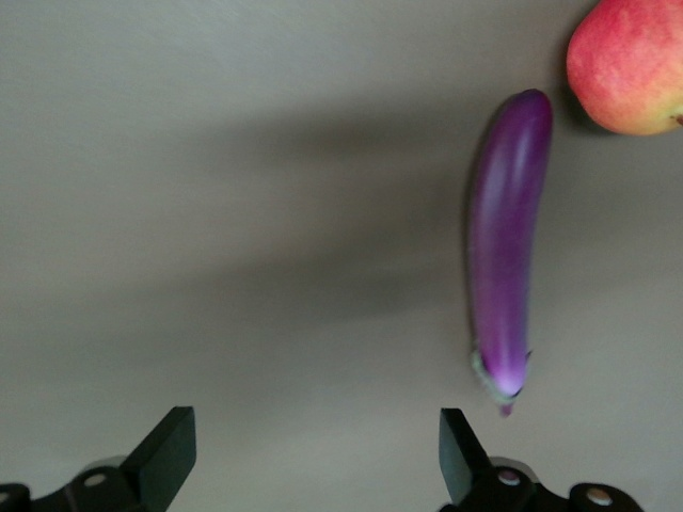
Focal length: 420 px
Say whether the purple eggplant seen at (513, 162) is less than 40 centimetres from the pincer tips.
yes
